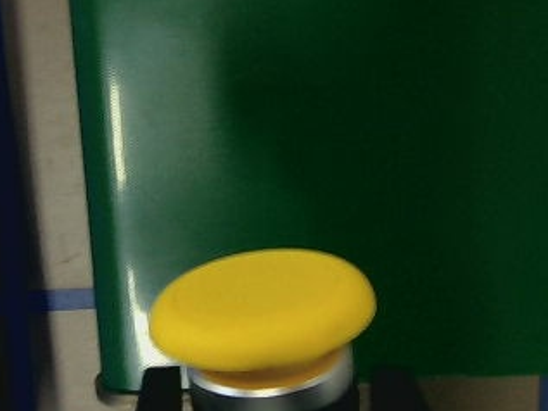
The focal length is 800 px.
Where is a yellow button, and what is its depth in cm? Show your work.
Position in the image: (268, 308)
Edges: (151, 320), (373, 299)
Apparent span = sqrt((373 - 151)**2 + (320 - 299)**2) = 223 px
Actual span ~ 4.1 cm
Distance from the camera = focal length * actual span / apparent span = 800 * 4.1 / 223 = 14.7 cm
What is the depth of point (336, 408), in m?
0.14
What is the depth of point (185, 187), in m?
0.28
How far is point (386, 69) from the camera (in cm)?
27.1
